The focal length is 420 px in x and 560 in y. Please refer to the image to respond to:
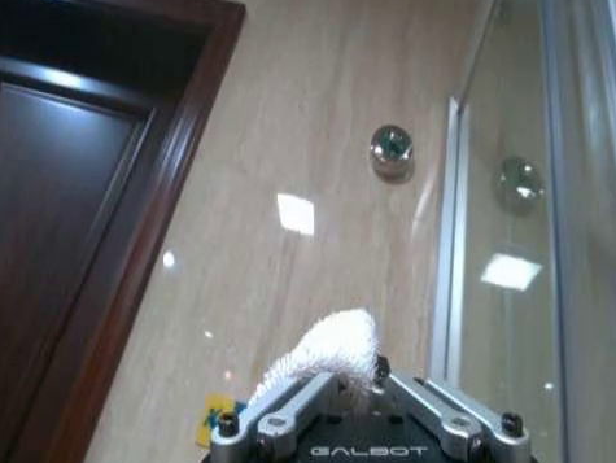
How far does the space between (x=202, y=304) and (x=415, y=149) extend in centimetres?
48.7

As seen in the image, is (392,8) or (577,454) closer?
(577,454)

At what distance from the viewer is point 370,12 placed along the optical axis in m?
1.048

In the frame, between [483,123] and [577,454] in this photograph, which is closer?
[577,454]

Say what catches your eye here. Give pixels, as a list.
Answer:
- towel [330, 345]

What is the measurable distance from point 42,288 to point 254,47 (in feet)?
1.950

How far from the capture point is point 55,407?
30.52 inches

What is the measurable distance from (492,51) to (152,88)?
809 millimetres

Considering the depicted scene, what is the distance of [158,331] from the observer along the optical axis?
28.70 inches

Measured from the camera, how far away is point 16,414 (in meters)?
0.777

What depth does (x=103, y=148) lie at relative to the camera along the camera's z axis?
3.368 feet

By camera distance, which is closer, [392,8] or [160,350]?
[160,350]

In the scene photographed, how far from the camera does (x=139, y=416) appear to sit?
2.218ft

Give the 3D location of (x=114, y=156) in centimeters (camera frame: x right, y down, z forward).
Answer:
(-45.3, -13.3, 101.5)

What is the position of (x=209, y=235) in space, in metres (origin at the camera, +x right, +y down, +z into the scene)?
(-0.183, 0.005, 0.802)

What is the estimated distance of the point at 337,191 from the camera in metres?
0.837

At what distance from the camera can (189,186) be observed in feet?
2.775

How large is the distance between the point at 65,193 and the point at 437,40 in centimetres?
90.7
